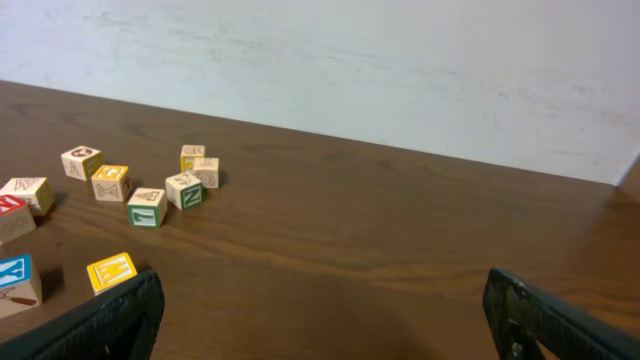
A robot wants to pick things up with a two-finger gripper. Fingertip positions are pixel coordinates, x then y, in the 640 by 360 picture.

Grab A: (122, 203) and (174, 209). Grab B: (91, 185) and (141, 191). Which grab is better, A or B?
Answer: B

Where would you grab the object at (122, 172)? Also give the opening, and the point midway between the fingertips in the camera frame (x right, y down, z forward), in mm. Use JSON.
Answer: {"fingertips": [[90, 188], [137, 191]], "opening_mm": 51, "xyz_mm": [-234, 13, 373]}

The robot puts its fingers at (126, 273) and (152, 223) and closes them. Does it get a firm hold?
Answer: No

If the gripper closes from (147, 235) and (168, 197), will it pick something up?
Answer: No

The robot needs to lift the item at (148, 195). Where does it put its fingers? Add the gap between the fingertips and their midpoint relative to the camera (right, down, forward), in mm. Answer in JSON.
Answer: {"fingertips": [[123, 213], [175, 215]], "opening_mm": 53, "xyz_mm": [-180, 39, 347]}

